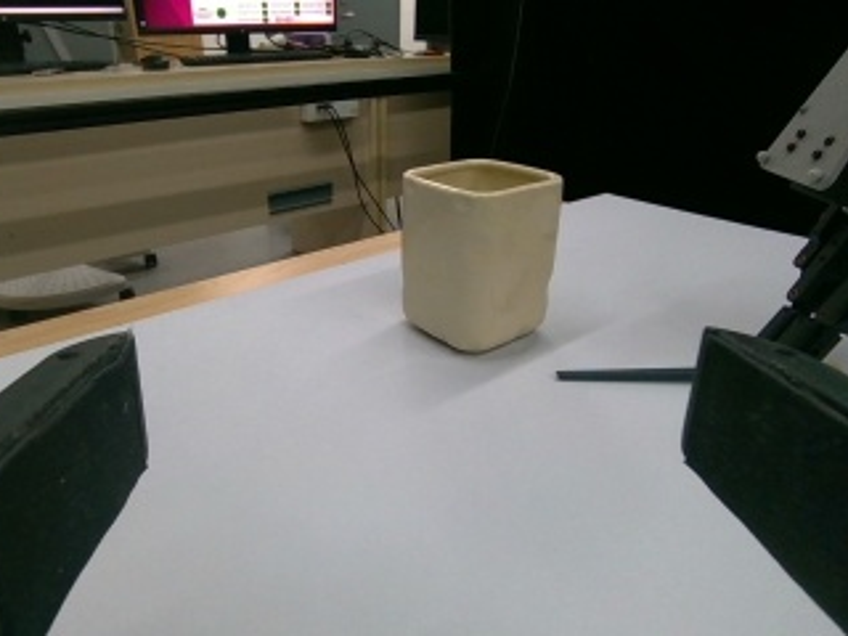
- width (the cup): 9.8 centimetres
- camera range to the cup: 33.6 centimetres
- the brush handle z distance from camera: 34.3 centimetres
